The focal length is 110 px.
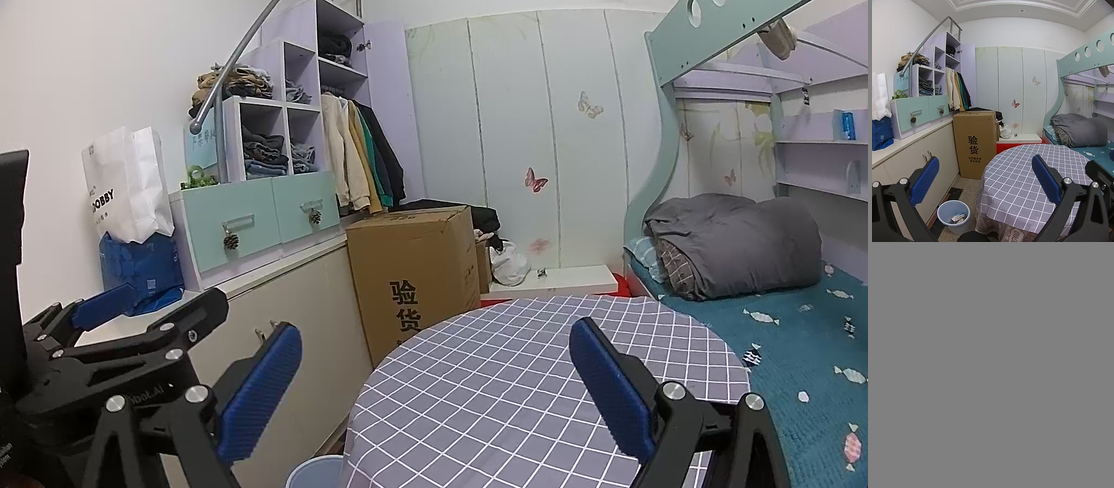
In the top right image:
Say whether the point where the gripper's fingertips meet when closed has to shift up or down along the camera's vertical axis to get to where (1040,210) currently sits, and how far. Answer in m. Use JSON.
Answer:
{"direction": "down", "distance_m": 0.225}

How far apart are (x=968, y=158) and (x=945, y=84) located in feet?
3.068

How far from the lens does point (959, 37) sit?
1.568m

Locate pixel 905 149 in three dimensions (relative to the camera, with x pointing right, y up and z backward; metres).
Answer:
(-0.546, -0.180, -0.551)

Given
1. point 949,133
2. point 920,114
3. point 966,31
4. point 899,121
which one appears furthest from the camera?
point 966,31

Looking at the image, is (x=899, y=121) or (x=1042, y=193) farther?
(x=899, y=121)

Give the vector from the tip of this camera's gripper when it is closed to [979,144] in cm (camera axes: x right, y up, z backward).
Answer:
(-14.4, -21.3, -110.6)

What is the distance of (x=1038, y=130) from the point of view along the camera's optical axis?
1.867 m

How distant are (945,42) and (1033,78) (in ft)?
4.673

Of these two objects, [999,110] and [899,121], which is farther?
[999,110]

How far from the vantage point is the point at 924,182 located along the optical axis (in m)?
0.072

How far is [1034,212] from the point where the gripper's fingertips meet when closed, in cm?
28.7

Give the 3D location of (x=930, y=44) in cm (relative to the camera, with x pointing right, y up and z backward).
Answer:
(-84.9, 108.8, -114.8)

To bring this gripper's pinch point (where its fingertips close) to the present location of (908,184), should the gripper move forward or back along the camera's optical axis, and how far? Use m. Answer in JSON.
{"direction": "back", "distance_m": 0.074}

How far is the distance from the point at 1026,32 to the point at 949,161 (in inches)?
91.99

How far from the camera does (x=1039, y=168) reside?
92 millimetres

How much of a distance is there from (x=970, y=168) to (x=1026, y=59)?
183.1 cm

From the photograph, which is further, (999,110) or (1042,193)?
(999,110)

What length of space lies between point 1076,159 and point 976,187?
1128 millimetres

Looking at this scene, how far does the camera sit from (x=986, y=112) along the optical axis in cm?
128.9

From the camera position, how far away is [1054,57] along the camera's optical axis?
5.164 ft

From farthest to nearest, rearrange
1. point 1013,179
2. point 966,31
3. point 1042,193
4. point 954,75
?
point 966,31 → point 954,75 → point 1013,179 → point 1042,193

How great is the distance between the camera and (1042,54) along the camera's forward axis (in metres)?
1.594

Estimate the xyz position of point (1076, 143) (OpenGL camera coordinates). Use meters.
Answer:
(1.024, -0.261, -1.110)

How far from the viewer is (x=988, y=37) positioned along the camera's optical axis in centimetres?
162.3

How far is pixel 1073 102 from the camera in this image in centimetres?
167.5

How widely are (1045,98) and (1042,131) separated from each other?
56.4cm
